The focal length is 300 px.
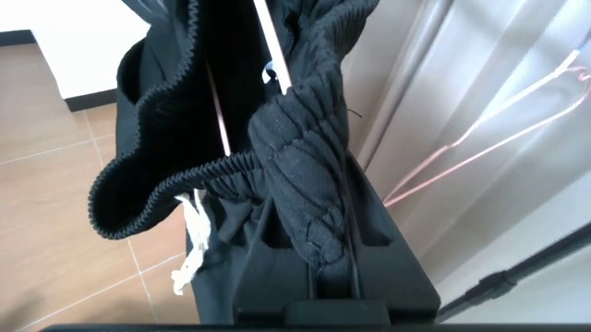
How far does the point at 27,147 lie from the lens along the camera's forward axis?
1.38 metres

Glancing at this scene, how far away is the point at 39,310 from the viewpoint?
1022 mm

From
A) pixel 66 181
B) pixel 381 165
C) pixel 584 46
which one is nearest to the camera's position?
pixel 584 46

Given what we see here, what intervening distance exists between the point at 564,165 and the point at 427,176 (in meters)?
0.33

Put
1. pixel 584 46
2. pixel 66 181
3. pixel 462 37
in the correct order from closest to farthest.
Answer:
pixel 584 46, pixel 462 37, pixel 66 181

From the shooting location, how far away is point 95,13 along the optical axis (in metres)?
1.45

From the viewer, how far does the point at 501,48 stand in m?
0.59

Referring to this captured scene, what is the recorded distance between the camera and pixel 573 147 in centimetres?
55.9

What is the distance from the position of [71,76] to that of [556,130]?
200.4 cm

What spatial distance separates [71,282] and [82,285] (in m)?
0.04

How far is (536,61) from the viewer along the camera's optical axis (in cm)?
54.7

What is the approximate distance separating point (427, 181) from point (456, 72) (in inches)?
12.59

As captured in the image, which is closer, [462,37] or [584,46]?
[584,46]

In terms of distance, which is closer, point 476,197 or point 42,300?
point 476,197

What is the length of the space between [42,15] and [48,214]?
0.91 metres

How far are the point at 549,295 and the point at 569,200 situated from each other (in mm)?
286

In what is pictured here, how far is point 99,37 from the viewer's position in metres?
1.53

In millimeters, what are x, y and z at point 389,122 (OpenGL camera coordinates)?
(290, 138, -902)

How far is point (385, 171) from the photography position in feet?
3.30

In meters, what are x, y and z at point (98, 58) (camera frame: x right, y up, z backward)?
(-1.053, 0.591, -1.587)

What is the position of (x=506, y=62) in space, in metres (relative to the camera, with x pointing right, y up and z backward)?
(0.430, 0.213, -0.591)

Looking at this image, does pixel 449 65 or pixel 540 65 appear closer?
pixel 540 65

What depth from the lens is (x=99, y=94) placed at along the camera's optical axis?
1677mm
